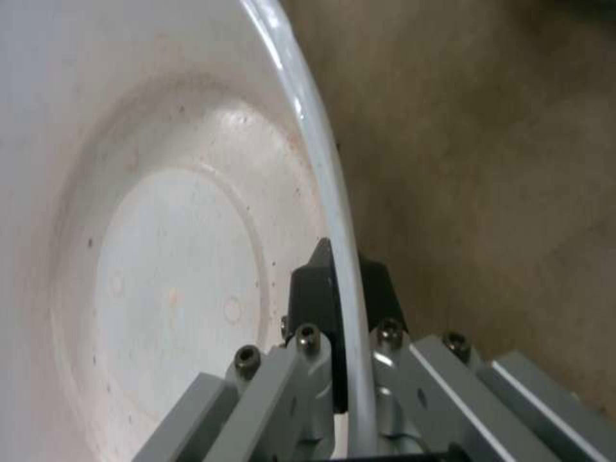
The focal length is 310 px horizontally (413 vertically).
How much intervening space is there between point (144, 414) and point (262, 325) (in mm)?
91

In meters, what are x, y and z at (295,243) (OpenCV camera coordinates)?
(-0.007, 0.005, 0.180)

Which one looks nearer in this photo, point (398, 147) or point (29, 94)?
point (29, 94)

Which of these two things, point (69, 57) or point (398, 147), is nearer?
point (69, 57)

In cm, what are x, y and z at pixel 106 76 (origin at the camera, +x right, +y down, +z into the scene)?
(-11.4, -6.7, 17.6)

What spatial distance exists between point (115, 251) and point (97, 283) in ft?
0.068

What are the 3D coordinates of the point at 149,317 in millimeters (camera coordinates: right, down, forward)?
(-100, 40, 197)

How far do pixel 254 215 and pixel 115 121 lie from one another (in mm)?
97

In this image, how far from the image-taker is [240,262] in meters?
0.185

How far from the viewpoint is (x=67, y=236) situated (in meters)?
0.203

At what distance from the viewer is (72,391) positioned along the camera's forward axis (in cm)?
20.6

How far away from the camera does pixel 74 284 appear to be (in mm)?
205

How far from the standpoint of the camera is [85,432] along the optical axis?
7.99 inches

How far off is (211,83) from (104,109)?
2.69 inches

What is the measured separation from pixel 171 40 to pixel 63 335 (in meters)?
0.161

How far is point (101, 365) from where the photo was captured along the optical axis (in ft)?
0.668

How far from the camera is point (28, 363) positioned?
0.198 m

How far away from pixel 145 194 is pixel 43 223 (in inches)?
2.62

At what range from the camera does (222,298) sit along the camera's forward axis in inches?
7.33

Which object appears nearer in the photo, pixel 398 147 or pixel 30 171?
pixel 30 171

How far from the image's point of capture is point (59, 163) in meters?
0.191
